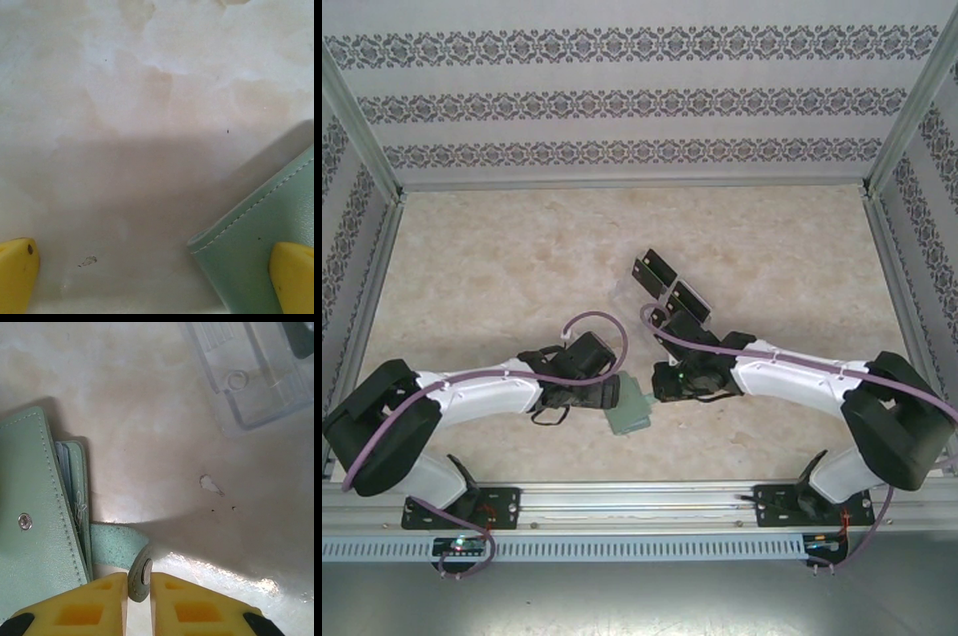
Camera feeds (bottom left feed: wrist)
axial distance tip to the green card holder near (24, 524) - 4 centimetres
